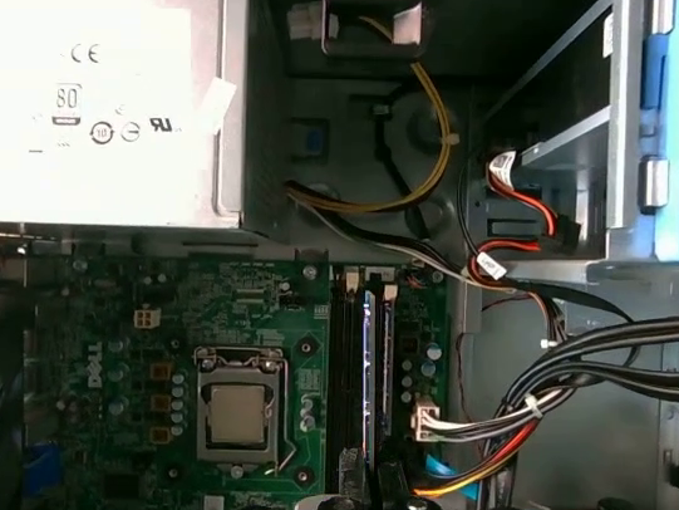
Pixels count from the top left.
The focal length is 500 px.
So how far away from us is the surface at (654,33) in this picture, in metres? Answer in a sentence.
Measured from the camera, the surface at (654,33) is 0.142 metres away.
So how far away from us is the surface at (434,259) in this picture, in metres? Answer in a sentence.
Measured from the camera, the surface at (434,259) is 0.279 metres away.
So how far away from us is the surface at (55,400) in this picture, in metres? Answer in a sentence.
Measured from the camera, the surface at (55,400) is 0.281 metres away.
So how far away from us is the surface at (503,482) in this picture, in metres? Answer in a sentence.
Measured from the camera, the surface at (503,482) is 0.232 metres away.
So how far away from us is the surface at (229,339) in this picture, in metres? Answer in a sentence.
Measured from the camera, the surface at (229,339) is 0.284 metres away.
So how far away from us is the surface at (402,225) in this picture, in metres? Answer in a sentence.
Measured from the camera, the surface at (402,225) is 0.296 metres away.
